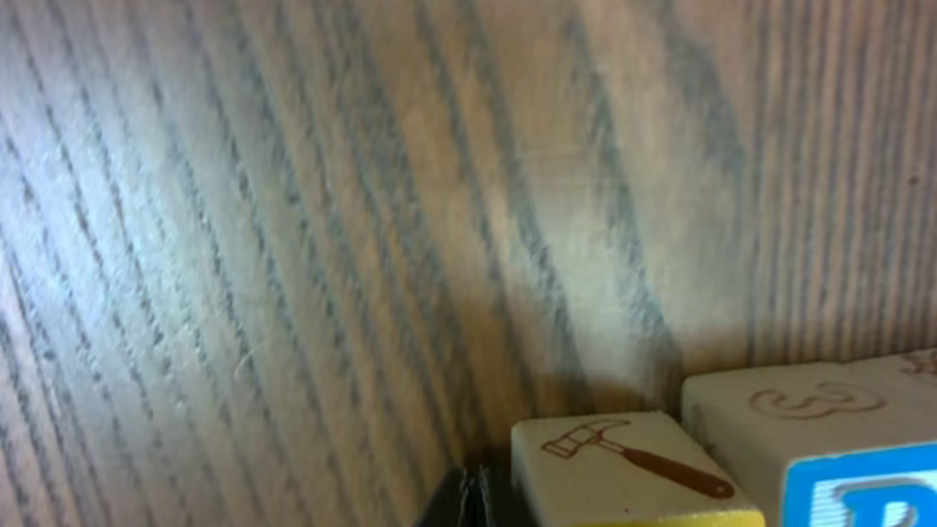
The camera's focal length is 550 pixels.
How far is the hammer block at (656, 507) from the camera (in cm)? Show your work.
Physical span ≈ 3.0 cm
Endpoints: (530, 507), (756, 507)
Apparent span = 756 − 530 = 226 px
Depth = focal length × physical span ÷ apparent span = 550 × 3.0 ÷ 226 = 7.3 cm
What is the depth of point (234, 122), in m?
0.083
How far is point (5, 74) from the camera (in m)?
0.080
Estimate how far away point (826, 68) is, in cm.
8.9
